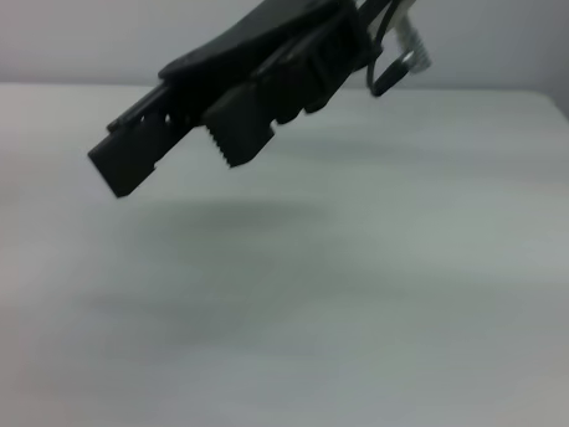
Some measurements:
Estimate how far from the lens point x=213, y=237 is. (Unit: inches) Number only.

17.5

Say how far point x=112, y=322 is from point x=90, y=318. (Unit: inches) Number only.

0.5

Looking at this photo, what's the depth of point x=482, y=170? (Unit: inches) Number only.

21.9

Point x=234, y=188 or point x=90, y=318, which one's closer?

point x=90, y=318

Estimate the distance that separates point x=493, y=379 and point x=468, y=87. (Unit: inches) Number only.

21.3

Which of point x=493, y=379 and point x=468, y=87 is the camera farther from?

point x=468, y=87

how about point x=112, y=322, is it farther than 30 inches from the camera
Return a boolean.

false

